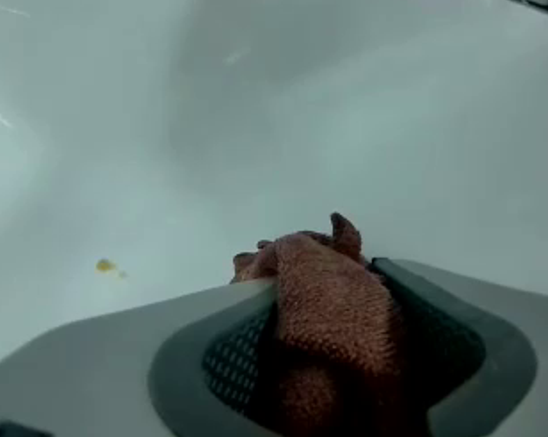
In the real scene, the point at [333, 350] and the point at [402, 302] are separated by 3.1cm, point to point.
